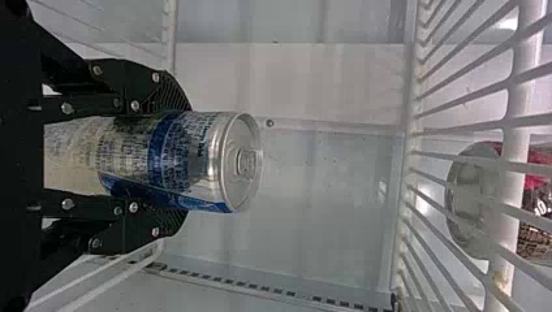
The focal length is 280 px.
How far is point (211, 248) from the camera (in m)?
0.36
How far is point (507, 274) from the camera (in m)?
0.11
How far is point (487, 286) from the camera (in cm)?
11.8
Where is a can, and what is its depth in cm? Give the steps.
Pixel: (179, 159)
Edge pixels: (153, 116), (153, 199)
Apparent size = 199 − 116 = 83 px
True size ≈ 4.1 cm
Distance = focal length × true size / apparent size = 280 × 4.1 / 83 = 13.8 cm
